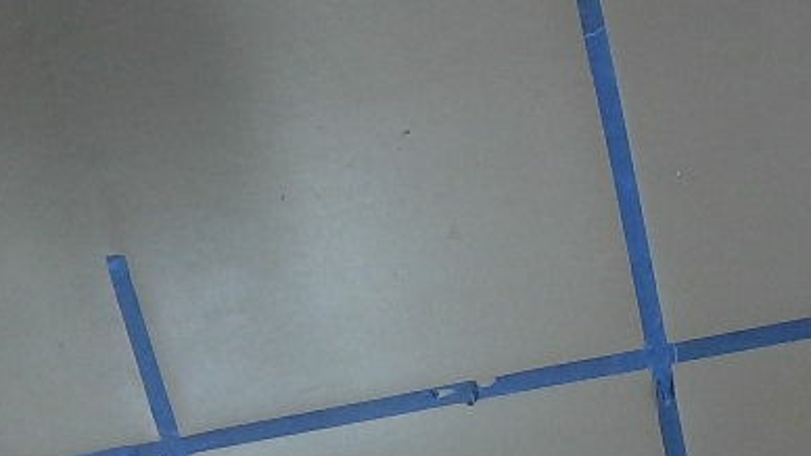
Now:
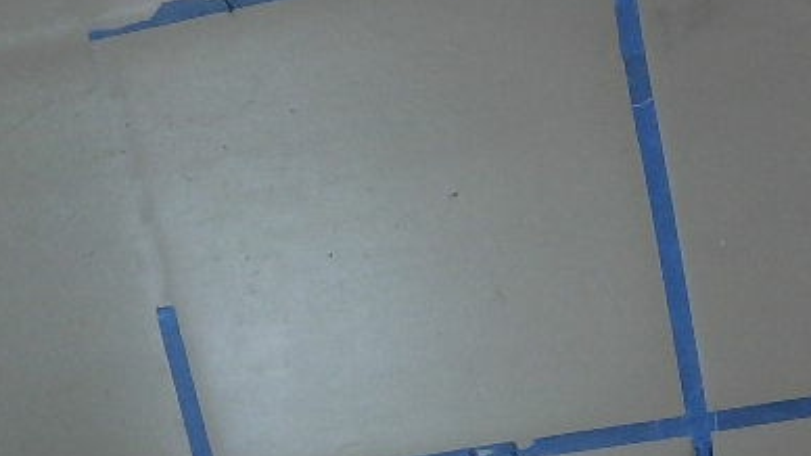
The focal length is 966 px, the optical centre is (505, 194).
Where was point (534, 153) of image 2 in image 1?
[485, 87]
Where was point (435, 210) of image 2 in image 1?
[387, 148]
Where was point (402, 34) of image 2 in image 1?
out of view
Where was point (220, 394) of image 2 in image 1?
[175, 343]
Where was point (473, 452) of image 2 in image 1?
[434, 392]
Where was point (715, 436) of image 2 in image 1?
[676, 367]
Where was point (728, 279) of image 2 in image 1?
[685, 209]
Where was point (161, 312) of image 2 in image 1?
[111, 261]
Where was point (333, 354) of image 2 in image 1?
[288, 298]
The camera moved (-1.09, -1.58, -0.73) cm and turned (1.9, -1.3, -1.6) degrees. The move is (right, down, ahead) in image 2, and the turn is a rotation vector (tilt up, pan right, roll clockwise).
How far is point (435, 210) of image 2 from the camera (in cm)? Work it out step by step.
Same point in image 1: (387, 148)
Lens distortion: small
Without the rotation = (387, 148) rotated by (-1.9, 1.3, 1.6) degrees = (410, 177)
Shift in y = 177 - 210 = -33 px
Pixels from centre = 177 - 194 = -17 px
Depth = (focal length * move down - pixels from centre * move ahead) / shift = (966 * (-1.58) - (-17) * (-0.73)) / (-33) = (-1526.28 - 12.41) / (-33) = -1538.69 / (-33) = 46.6 cm
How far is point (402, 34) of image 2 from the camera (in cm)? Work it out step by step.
Same point in image 1: out of view, so can't triangulate
Estimated depth ~ 44.7 cm
